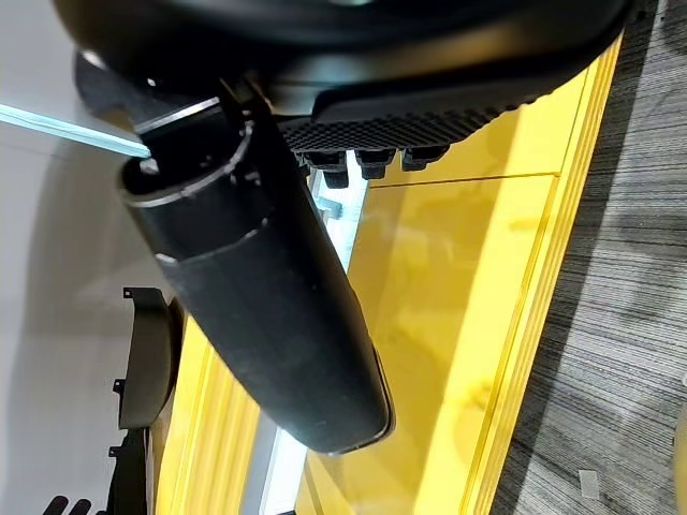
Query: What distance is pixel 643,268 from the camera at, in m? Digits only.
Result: 0.473
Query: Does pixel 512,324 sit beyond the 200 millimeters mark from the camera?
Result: Yep.
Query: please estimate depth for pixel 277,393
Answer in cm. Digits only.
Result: 7.8
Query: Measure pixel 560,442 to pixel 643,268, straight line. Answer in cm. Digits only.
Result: 29.6
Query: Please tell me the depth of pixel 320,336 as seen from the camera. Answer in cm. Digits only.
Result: 7.3
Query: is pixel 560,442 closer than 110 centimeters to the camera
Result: Yep.
